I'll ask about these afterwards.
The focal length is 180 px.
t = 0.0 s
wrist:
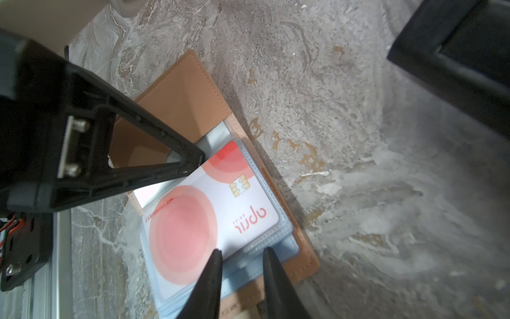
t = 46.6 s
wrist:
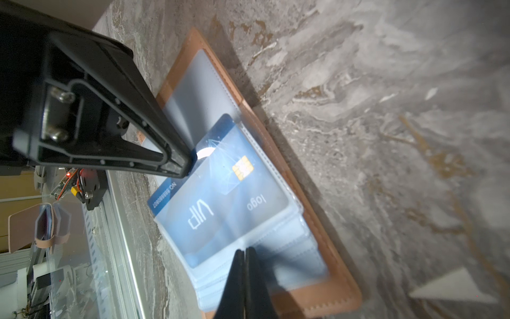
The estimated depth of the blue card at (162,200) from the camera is 0.122 metres.
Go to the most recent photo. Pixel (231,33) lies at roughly 0.117 metres from the camera.
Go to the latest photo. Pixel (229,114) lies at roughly 0.102 metres from the camera.
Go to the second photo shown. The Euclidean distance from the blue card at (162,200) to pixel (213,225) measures 0.043 metres.
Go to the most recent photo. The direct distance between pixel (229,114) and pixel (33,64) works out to 0.088 metres.
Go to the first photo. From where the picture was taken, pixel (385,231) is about 0.085 metres away.
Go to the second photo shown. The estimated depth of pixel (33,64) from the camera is 0.077 metres.
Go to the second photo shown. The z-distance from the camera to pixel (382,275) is 0.069 metres.
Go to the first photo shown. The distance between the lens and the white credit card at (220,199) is 0.106 metres.
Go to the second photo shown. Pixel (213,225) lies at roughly 0.103 metres from the camera.
